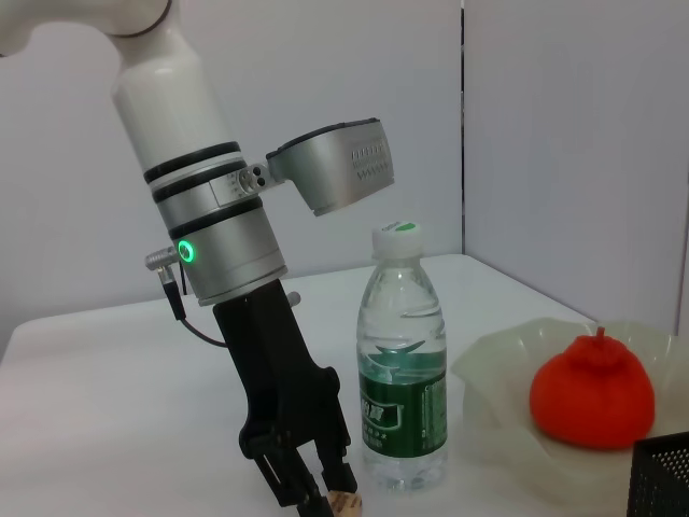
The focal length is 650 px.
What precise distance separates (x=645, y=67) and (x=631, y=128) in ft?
0.184

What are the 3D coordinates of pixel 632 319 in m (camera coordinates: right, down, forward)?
(0.274, 0.058, 0.641)

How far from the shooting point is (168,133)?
0.343 metres

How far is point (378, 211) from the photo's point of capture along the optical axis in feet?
2.978

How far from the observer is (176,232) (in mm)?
354

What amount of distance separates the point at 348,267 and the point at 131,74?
23.50 inches

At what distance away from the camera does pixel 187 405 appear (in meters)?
0.571

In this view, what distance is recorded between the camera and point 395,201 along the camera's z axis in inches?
35.89

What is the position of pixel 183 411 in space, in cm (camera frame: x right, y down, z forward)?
(-14.4, 13.0, 56.1)

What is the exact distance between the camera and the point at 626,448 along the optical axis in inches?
18.25

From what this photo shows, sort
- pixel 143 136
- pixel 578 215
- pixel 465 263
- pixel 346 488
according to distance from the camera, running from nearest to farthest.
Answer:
pixel 143 136, pixel 346 488, pixel 578 215, pixel 465 263

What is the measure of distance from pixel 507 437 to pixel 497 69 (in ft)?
1.736

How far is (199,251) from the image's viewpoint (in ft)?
1.145

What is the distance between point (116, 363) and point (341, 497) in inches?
14.14

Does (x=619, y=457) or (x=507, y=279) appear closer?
(x=619, y=457)

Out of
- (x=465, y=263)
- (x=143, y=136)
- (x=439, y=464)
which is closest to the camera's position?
(x=143, y=136)

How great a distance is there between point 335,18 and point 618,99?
1.201ft

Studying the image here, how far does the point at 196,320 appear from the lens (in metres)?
0.761

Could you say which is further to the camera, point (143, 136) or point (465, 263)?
point (465, 263)

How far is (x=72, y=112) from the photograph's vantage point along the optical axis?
76.2 centimetres

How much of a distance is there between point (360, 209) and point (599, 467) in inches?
20.48

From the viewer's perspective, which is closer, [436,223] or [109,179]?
[109,179]

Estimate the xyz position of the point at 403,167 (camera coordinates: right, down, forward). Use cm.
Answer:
(7.1, -12.8, 90.0)
